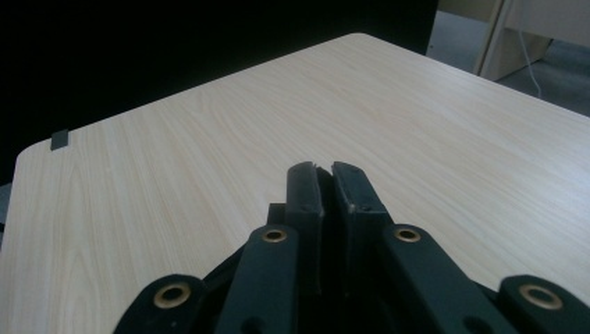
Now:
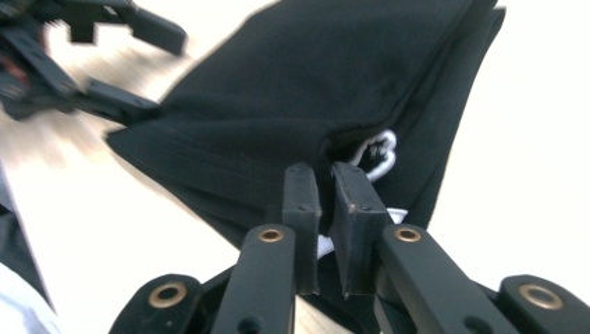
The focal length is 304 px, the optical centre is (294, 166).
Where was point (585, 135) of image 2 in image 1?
out of view
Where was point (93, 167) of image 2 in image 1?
out of view
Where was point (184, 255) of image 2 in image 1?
out of view
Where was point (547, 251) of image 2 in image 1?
out of view
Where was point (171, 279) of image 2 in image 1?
on the gripper
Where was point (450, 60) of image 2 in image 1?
out of view
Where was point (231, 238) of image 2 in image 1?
out of view
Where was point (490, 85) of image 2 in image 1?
out of view
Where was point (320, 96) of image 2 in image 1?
out of view
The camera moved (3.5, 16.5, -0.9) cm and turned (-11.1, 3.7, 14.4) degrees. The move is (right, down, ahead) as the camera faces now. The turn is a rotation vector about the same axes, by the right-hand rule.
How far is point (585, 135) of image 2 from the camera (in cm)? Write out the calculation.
In image 1: out of view, so can't triangulate
Depth by eye ~ 14.6 cm
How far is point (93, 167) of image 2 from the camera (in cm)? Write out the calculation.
In image 1: out of view, so can't triangulate
Depth by eye ~ 20.7 cm
